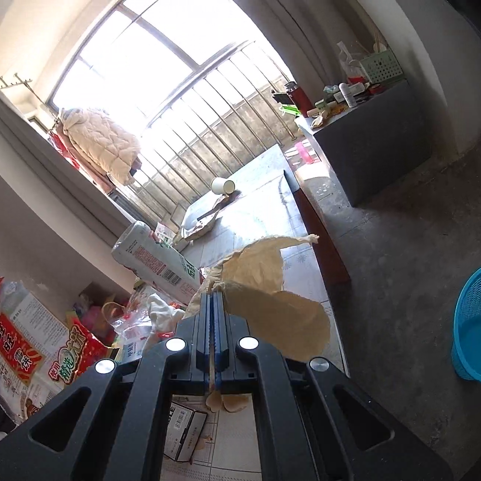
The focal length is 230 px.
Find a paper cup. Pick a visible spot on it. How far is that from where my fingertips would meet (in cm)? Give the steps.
Where the fingertips would meet: pixel (212, 307), depth: about 12.9 cm
Paper cup: pixel (221, 186), depth: about 83.6 cm
Forward = object depth - fingertip depth = 83.6 - 12.9 = 70.7 cm
Right of the fingertips: about 4.0 cm
Down from the fingertips: about -25.6 cm
Distance = sqrt(forward^2 + right^2 + down^2) = sqrt(70.7^2 + 4.0^2 + (-25.6)^2) = 75.3 cm
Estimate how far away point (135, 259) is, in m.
0.28
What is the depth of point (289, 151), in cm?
178.2
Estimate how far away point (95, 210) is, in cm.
136.5
